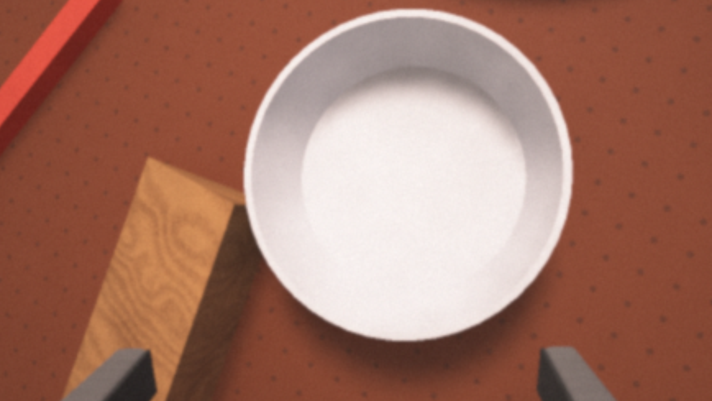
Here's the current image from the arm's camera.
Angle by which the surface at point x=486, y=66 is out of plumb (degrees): 19 degrees
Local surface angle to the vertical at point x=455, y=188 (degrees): 90 degrees
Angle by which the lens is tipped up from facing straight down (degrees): 16 degrees
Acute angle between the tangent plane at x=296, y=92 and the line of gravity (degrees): 17 degrees
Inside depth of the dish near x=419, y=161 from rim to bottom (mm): 22 mm
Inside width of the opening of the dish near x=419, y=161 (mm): 88 mm
